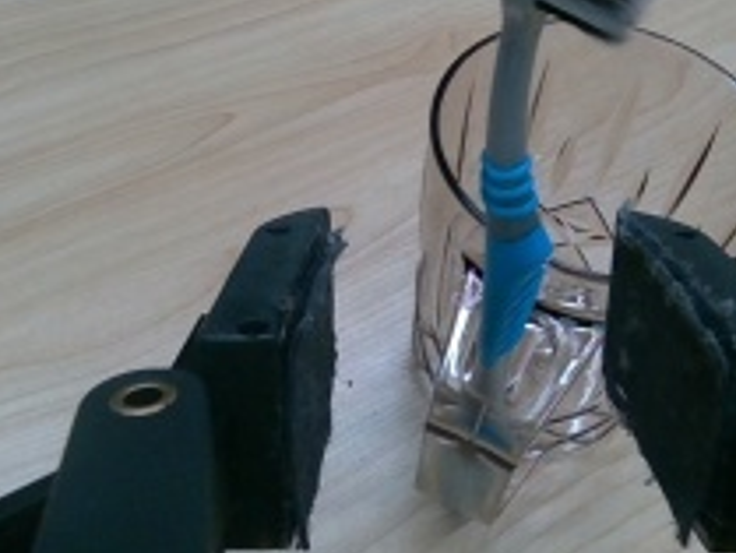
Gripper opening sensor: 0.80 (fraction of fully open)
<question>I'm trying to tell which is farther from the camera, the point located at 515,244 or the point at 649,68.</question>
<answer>The point at 649,68</answer>
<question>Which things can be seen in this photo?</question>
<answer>A clear glass tumbler, a long grey and blue handled item, and two black gripper jaws are in view.</answer>
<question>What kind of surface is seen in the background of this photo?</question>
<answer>A light wood-grain surface</answer>
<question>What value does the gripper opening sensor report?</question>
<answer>The gripper opening sensor reports 0.80 of fully open.</answer>
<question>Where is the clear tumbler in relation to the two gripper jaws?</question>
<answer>The tumbler is on the surface beyond the jaws, partly behind the right one.</answer>
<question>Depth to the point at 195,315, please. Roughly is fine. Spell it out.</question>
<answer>Two hundred forty-nine millimetres</answer>
